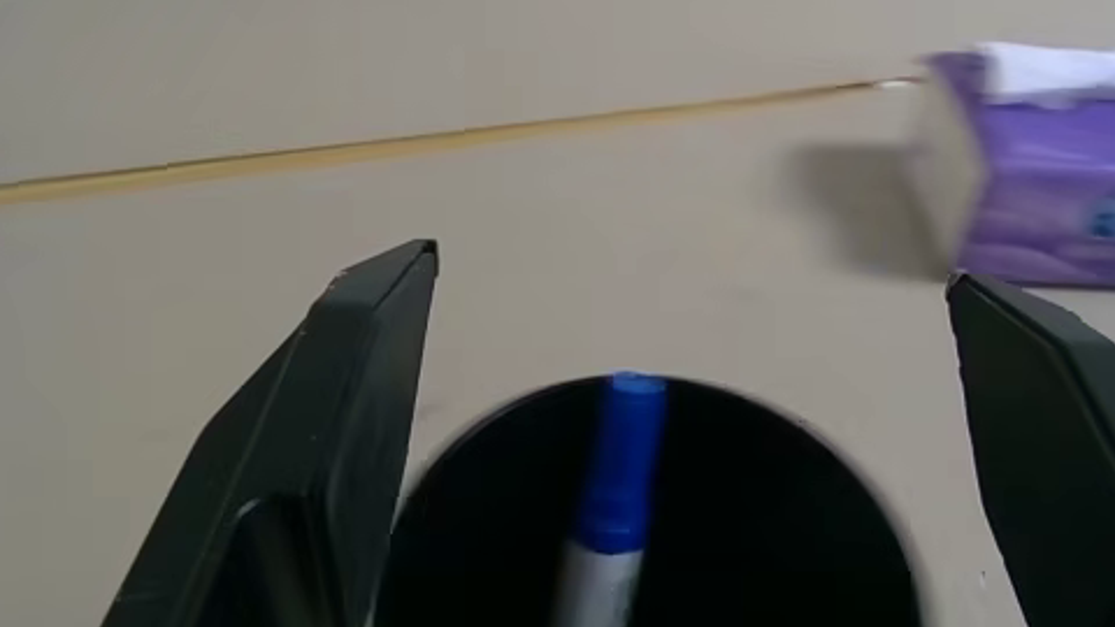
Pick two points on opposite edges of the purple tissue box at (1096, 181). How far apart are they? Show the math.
Physical span ≈ 7.7 cm
Endpoints: (1077, 284), (1111, 101)
Apparent span = √((1111 − 1077)² + (284 − 101)²) = 186 px
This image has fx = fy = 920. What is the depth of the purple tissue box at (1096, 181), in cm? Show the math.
Distance = focal length × physical span ÷ apparent span = 920 × 7.7 ÷ 186 = 38.1 cm
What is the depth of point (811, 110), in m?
0.50
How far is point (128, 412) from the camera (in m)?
0.32
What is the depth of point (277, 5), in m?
0.58
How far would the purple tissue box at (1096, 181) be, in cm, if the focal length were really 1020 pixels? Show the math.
Distance = focal length × physical span ÷ apparent span = 1020 × 7.7 ÷ 186 = 42.2 cm
